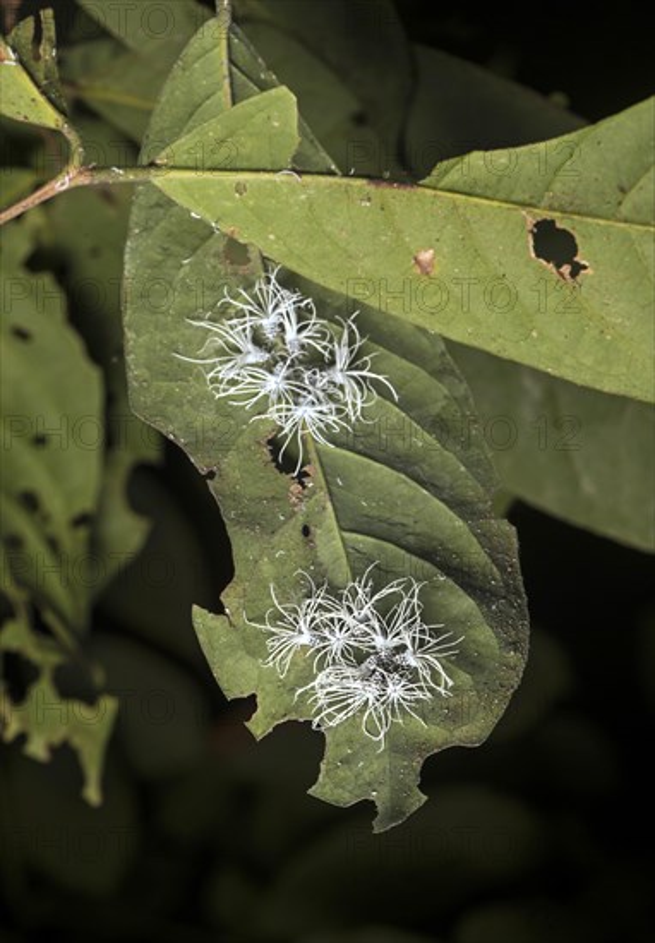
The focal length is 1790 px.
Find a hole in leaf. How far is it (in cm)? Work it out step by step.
Location: (556, 249)
Endpoints: (534, 223), (576, 276)
Size in the image = √((576 − 534)² + (276 − 223)²) = 68 px
True size ≈ 1.1 cm
Depth = focal length × true size / size in the image = 1790 × 1.1 / 68 = 29.0 cm
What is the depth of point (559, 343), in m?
0.262
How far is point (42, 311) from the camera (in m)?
0.337
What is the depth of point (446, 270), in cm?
26.1
